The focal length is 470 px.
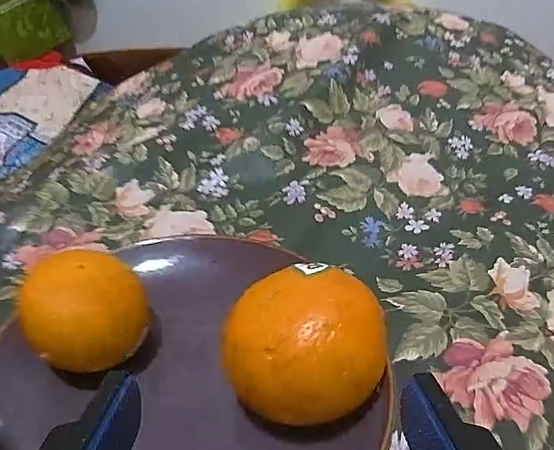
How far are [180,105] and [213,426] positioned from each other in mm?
357

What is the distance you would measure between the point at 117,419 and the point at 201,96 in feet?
1.37

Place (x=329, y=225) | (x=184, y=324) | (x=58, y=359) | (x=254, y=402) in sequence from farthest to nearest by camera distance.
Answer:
(x=329, y=225) → (x=184, y=324) → (x=58, y=359) → (x=254, y=402)

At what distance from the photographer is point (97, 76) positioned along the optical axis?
899 millimetres

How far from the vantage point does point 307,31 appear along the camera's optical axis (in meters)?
0.49

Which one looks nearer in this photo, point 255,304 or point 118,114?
point 255,304

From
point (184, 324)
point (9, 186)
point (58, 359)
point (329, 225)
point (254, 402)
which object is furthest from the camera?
point (9, 186)

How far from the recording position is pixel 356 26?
1.553 ft

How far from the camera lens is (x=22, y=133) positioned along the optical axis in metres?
0.78

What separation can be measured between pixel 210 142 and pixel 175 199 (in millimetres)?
69

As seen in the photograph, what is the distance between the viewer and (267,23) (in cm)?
52.7

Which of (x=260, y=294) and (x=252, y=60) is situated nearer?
(x=260, y=294)

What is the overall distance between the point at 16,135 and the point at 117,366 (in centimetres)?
73.1

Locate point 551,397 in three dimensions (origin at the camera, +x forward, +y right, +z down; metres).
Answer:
(0.182, 0.129, 0.077)

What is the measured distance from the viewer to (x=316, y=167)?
1.132 ft

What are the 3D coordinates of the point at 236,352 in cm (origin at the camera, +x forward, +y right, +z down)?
(17.1, -1.5, 4.8)

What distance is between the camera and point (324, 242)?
0.965 ft

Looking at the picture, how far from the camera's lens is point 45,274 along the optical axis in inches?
7.89

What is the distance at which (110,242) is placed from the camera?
0.959 ft

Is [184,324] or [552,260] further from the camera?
[552,260]

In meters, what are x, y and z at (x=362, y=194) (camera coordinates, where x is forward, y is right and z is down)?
(0.325, 0.060, -0.022)

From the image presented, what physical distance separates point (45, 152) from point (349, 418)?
465 mm

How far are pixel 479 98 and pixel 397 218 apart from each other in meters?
0.19
